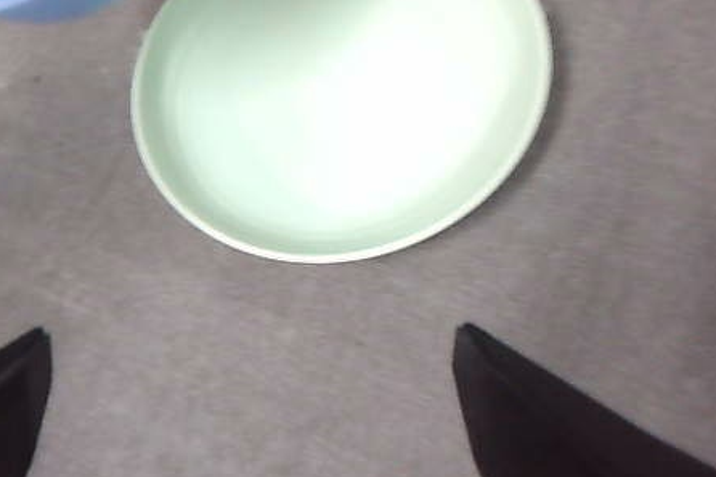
Prompt: After a forward step of 500 mm, would the gripper's fingertips sit short of the plate located at (344, 82)?
Response: No

Prompt: Is the plate located at (344, 82) to be moved right or left in the image to line up with the gripper, which stays still?
Response: Left

